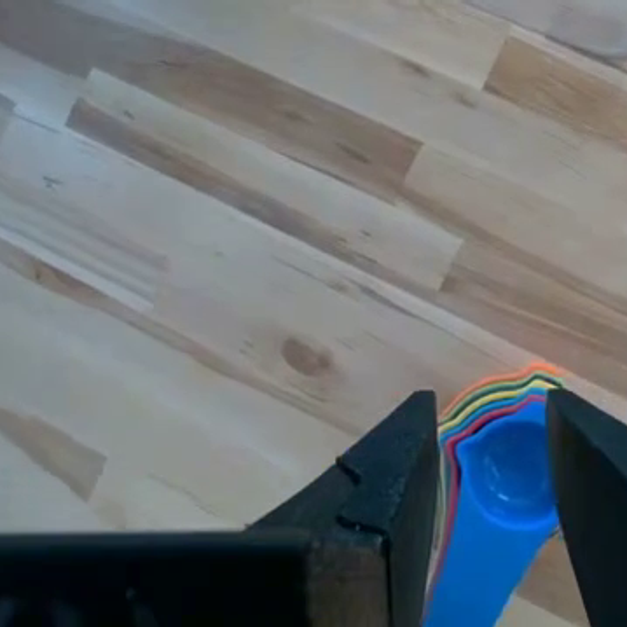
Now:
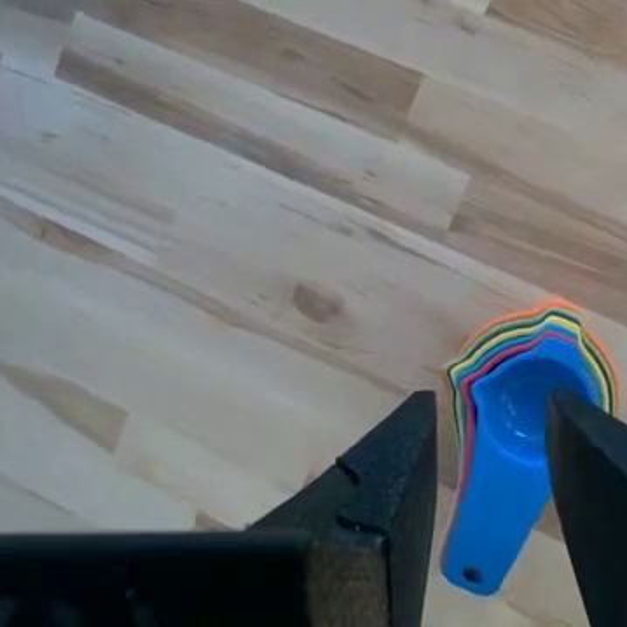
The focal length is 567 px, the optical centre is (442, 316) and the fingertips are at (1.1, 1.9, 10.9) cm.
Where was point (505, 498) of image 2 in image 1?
[487, 561]
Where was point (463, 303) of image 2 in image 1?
[451, 362]
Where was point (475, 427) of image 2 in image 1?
[458, 488]
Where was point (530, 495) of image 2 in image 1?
[511, 558]
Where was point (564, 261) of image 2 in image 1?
[551, 325]
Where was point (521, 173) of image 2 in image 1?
[512, 240]
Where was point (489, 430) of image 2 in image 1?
[473, 492]
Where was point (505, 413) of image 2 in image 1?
[489, 475]
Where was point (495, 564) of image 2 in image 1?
out of view
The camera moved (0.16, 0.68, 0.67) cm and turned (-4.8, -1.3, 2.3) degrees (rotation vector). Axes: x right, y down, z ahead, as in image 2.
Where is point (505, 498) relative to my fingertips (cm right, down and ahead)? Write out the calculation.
Same point in image 1: (487, 561)
Lens distortion: small
With the camera's turn undone = (487, 561) rotated by (4.8, 1.3, -2.3) degrees = (507, 505)
Parallax in y = 505 - 498 = 7 px, too small to triangulate
Depth by eye ≈ 26.8 cm
Right of the camera = (x - centre x) × depth / focal length = (505 - 442) × 26.8 / 567 = 3.0 cm
Down from the camera = (y - centre y) × depth / focal length = (498 - 316) × 26.8 / 567 = 8.6 cm
Offset = (right, down, depth) - fingertips = (3.0, 8.6, 26.8) - (1.1, 1.9, 10.9) = (1.9, 6.7, 15.9) cm
Would closing now pinch that exact spot? no
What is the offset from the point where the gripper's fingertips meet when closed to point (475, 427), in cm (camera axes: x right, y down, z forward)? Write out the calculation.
Same point in image 1: (458, 488)
Lens distortion: small, but there's too little parallax to triangulate reliably
Depth by eye ≈ 27.1 cm
Right of the camera = (x - centre x) × depth / focal length = (475 - 442) × 27.1 / 567 = 1.6 cm
Down from the camera = (y - centre y) × depth / focal length = (427 - 316) × 27.1 / 567 = 5.3 cm
Offset = (right, down, depth) - fingertips = (1.6, 5.3, 27.1) - (1.1, 1.9, 10.9) = (0.5, 3.4, 16.2) cm
Would closing now pinch that exact spot? no
